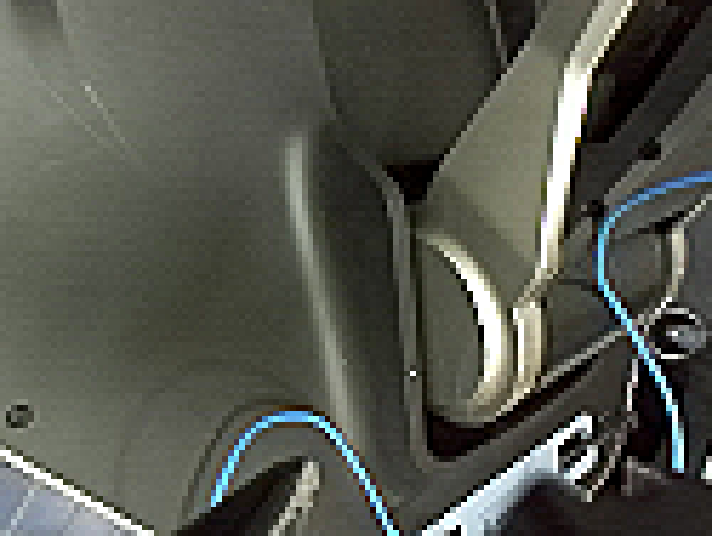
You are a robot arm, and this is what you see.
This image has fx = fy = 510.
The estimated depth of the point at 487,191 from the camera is two hundred thirty-six millimetres.
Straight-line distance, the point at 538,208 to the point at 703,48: eighty-three millimetres.
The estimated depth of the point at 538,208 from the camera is two hundred twenty millimetres.
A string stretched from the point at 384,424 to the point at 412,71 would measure two hundred thirty-three millimetres.
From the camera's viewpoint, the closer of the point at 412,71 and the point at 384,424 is the point at 384,424.
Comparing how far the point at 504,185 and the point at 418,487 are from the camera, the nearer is the point at 504,185.
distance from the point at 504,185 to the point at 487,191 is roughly nine millimetres
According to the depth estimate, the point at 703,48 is one hundred ninety millimetres from the camera.
